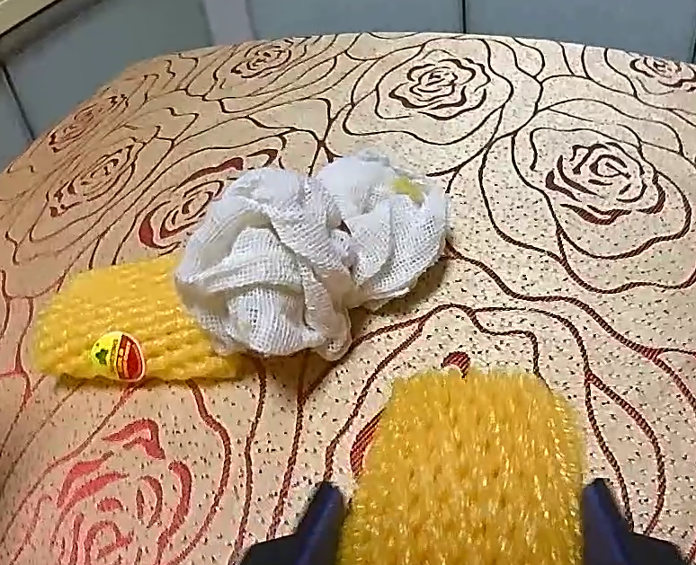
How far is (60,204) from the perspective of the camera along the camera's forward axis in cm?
27.6

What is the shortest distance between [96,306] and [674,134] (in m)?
0.25

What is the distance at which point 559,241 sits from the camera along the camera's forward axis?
0.586ft

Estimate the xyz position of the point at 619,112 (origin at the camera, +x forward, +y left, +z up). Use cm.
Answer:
(24.4, -13.0, 8.9)

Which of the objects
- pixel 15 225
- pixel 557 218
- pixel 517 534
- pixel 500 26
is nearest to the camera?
pixel 517 534

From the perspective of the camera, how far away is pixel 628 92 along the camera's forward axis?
0.26 meters

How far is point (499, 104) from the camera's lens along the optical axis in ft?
0.86

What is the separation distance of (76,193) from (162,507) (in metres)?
0.21

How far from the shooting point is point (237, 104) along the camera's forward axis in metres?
0.32

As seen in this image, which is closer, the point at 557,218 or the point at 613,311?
the point at 613,311

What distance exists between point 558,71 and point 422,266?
19.6 cm

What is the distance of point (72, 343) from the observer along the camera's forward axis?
164 mm

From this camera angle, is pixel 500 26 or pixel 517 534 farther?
pixel 500 26

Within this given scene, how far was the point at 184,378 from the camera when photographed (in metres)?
0.16

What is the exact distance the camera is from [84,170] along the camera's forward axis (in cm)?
30.0

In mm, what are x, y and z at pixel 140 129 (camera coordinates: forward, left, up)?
(321, 132, 97)

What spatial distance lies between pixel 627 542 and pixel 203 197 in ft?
0.71

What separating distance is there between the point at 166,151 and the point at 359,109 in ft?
0.35

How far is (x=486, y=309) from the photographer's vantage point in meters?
0.16

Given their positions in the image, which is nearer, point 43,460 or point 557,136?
point 43,460

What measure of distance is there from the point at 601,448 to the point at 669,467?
1.9 centimetres

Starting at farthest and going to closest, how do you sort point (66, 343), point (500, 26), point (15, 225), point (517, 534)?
point (500, 26) > point (15, 225) > point (66, 343) > point (517, 534)

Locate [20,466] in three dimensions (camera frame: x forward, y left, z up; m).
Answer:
(0.154, 0.113, -0.055)
